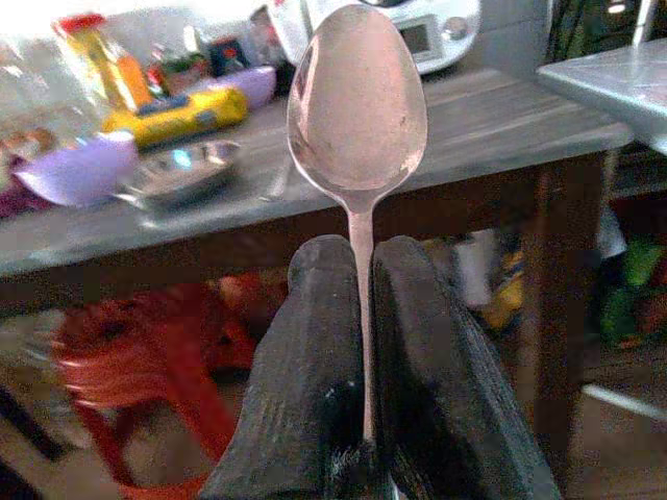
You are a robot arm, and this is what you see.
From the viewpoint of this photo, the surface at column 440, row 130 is 48.0 cm away.
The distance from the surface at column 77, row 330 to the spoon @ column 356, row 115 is 87.5 cm.
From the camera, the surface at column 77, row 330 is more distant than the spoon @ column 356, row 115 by 68.8 cm.
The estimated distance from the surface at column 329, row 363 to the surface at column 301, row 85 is 9.1 cm.
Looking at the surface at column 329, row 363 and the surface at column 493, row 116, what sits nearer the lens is the surface at column 329, row 363.
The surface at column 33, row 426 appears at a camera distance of 106.2 cm.
